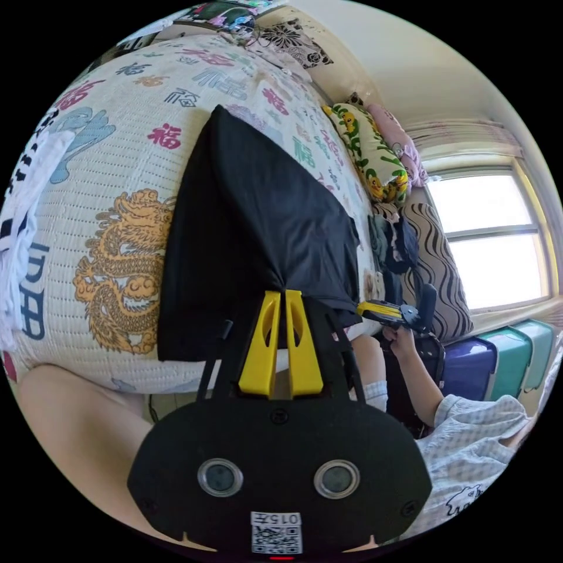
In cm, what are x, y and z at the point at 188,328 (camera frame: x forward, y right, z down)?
(14.8, -9.6, 4.2)

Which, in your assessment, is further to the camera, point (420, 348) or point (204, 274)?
point (420, 348)

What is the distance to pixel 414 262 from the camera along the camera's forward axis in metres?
0.783

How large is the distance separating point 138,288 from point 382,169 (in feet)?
4.332

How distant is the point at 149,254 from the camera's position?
0.126 metres

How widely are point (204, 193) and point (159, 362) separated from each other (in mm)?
196

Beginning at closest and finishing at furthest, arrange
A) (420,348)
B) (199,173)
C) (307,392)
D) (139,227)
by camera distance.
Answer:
(307,392) < (139,227) < (199,173) < (420,348)

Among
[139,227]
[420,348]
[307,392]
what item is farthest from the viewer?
[420,348]

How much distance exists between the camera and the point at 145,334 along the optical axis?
0.387 feet

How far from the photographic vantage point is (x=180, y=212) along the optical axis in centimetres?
14.8

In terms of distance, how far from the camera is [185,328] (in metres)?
0.146

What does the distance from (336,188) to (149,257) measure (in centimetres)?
57.4

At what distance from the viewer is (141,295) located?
0.118 m

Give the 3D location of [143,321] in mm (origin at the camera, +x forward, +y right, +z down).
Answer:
(118, -129, 32)

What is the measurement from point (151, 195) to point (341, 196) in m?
0.565

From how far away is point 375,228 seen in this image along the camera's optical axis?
829mm

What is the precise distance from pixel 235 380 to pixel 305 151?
1.769 ft

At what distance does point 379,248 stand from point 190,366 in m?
0.951

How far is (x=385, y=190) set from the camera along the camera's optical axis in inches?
40.12

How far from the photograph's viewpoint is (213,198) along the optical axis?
6.96 inches

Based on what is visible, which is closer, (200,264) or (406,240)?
(200,264)

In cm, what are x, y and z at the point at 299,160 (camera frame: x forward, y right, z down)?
(34.4, 4.3, -32.0)

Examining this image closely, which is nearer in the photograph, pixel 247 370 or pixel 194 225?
pixel 247 370
